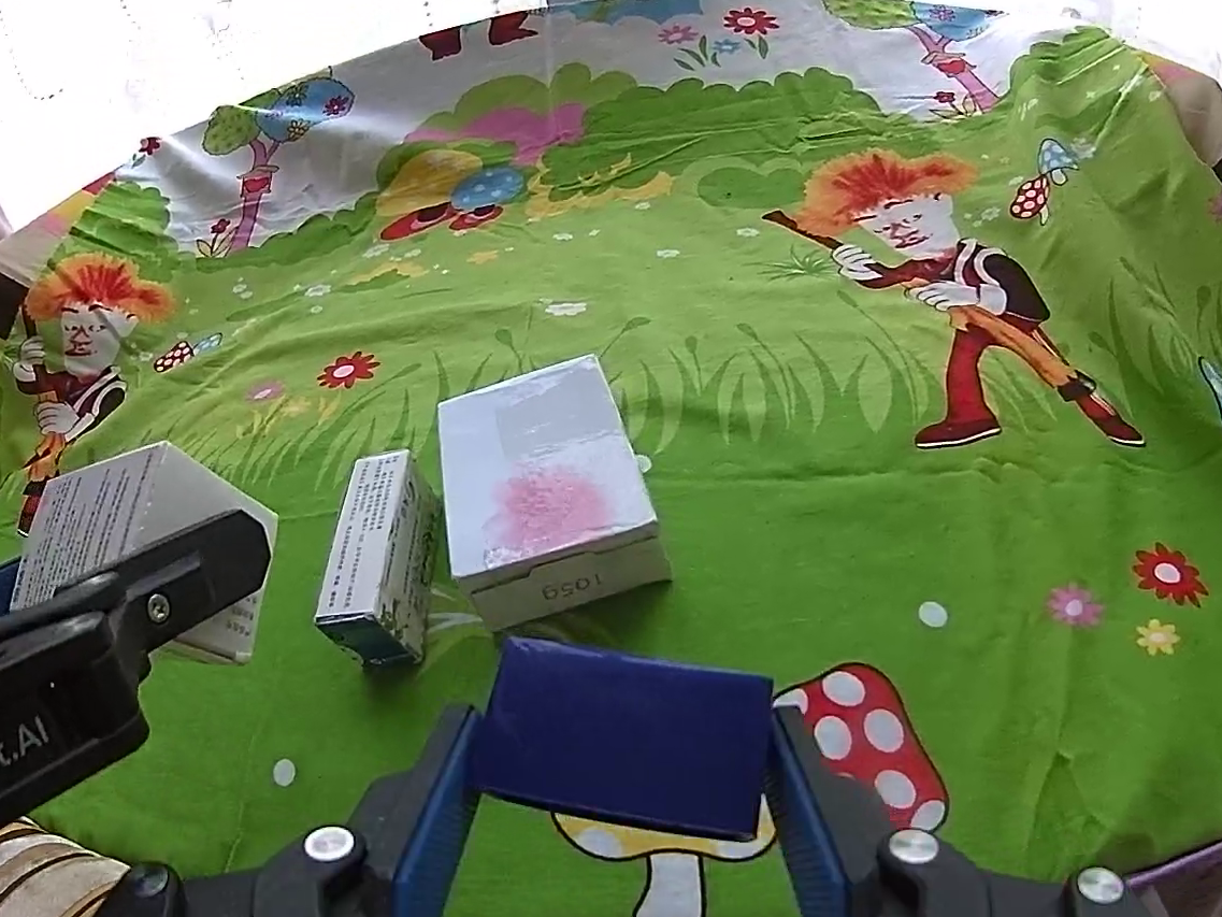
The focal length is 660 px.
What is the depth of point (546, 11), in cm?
43.3
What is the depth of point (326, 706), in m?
0.215
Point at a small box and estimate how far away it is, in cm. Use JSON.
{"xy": [379, 554], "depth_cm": 20.9}
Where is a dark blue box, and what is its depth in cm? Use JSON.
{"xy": [627, 742], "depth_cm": 10.3}
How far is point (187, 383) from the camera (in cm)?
37.4
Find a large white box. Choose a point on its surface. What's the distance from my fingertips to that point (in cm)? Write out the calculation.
Where the fingertips would meet: at (630, 726), depth ≈ 12.9 cm
Large white box: at (546, 489), depth ≈ 21.2 cm
Forward = object depth − fingertip depth = 21.2 − 12.9 = 8.3 cm
Right of the fingertips ≈ -2.6 cm
Down from the fingertips ≈ -5.4 cm
Straight-line distance = √(forward² + right² + down²) = √(8.3² + (-2.6)² + (-5.4)²) = 10.2 cm
